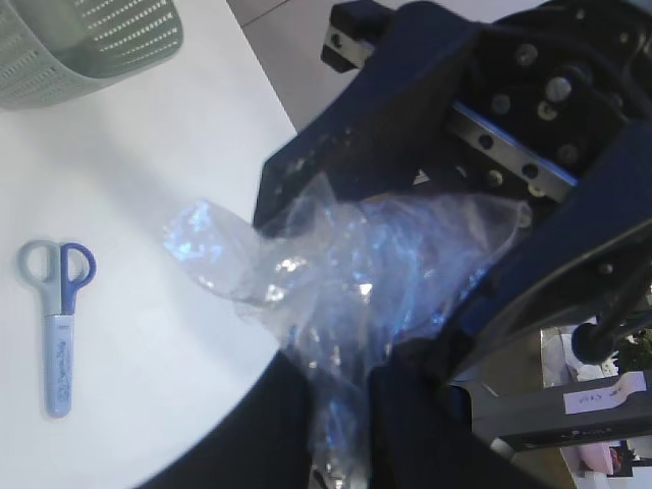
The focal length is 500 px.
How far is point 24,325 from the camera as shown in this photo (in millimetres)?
339

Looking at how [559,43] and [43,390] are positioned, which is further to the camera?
[43,390]

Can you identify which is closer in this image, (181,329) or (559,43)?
(559,43)

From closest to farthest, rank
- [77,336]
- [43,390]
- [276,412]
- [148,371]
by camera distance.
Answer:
[276,412] < [43,390] < [77,336] < [148,371]

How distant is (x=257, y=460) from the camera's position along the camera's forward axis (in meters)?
0.067

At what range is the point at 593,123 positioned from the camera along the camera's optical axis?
0.448ft

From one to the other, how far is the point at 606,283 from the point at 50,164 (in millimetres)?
387

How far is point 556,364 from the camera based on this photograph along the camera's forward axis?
5.450 feet

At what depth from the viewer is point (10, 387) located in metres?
0.322

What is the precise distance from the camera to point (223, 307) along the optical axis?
506 mm

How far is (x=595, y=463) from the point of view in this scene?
52.39 inches

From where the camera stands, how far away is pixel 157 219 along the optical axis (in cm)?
46.3

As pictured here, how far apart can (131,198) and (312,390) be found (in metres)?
0.397

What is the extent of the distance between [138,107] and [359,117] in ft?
1.346

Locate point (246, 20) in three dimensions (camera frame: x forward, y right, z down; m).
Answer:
(1.253, -0.201, -0.514)

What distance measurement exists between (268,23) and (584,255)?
48.20 inches

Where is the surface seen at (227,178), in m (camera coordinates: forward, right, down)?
(0.566, -0.112, -0.055)

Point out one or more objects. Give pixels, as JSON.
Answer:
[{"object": "sheet", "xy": [336, 265]}]
